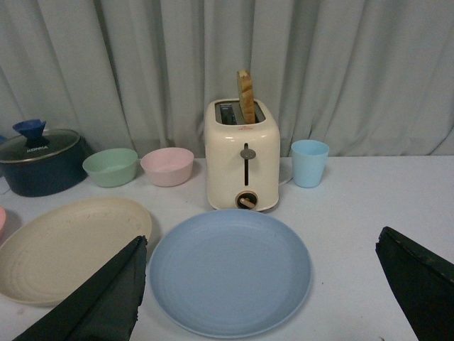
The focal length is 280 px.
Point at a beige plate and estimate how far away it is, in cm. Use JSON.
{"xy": [55, 251], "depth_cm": 45.0}
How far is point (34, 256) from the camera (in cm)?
43.9
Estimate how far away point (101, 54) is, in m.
0.58
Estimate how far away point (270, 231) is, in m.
0.46
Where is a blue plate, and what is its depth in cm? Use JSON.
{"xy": [230, 269], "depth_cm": 41.0}
